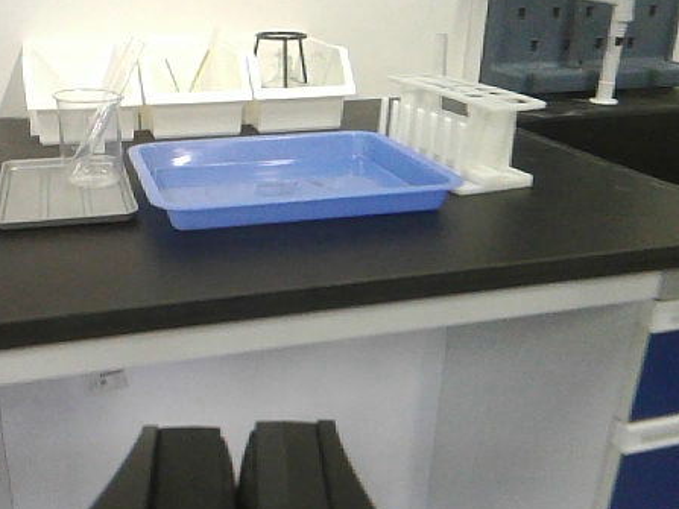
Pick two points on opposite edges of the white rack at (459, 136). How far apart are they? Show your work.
Actual size ≈ 16.1 cm
Opposite edges: (389, 125), (512, 145)
Apparent size = sqrt((512 - 389)^2 + (145 - 125)^2) = 125 px
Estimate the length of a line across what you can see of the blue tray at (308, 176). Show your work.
Actual size ≈ 33.0 cm
Opposite edges: (144, 187), (445, 167)
Apparent size = sqrt((445 - 144)^2 + (187 - 167)^2) = 302 px
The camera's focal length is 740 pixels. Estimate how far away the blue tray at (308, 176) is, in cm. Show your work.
Depth = focal length * actual size / apparent size = 740 * 33.0 / 302 = 80.9 cm
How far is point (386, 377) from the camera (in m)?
1.159
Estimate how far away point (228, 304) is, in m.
0.600
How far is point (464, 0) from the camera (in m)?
1.338
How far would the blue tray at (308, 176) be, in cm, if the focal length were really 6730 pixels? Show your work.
Depth = focal length * actual size / apparent size = 6730 * 33.0 / 302 = 735.4 cm
